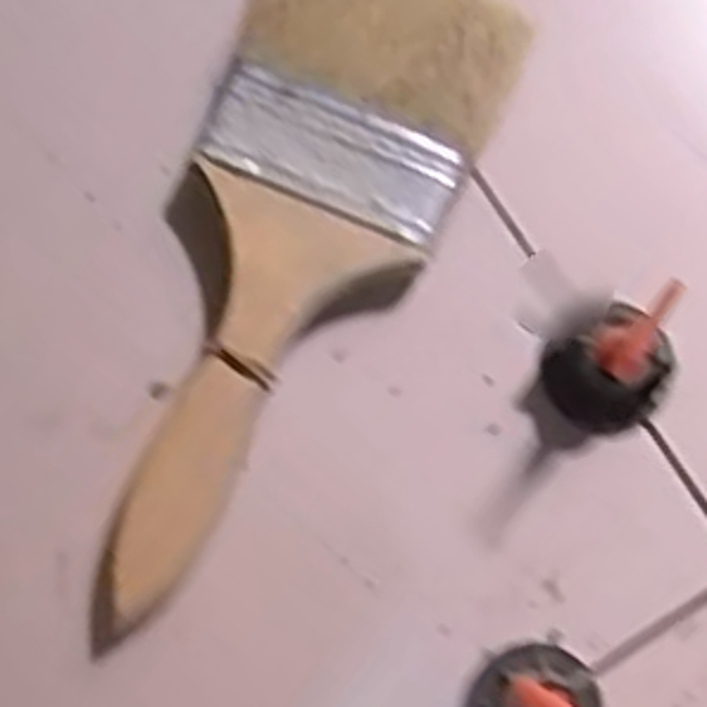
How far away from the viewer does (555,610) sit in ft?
1.16

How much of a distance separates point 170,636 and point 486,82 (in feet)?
0.54

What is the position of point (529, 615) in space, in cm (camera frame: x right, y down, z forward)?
(4.4, 6.6, 35.2)

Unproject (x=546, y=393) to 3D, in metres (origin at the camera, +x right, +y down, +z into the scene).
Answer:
(0.050, 0.011, 0.363)

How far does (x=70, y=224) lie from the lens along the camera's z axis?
37.0 centimetres

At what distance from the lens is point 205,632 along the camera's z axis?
348 millimetres

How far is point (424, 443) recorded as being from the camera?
362 mm

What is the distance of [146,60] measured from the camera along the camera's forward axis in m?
0.38

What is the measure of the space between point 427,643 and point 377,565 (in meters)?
0.02

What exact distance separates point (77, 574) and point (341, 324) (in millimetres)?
93

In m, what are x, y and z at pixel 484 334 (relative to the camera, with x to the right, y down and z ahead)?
(0.034, -0.005, 0.366)

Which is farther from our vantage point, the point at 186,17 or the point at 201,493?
the point at 186,17

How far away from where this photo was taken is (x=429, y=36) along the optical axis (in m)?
0.36

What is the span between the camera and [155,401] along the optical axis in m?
0.36

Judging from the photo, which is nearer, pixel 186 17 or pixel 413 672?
pixel 413 672

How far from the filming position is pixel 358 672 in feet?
1.14

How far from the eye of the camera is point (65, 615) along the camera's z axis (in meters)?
0.35

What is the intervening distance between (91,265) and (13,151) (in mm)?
39

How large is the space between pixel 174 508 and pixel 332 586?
0.146 feet

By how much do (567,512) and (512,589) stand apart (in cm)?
2.4
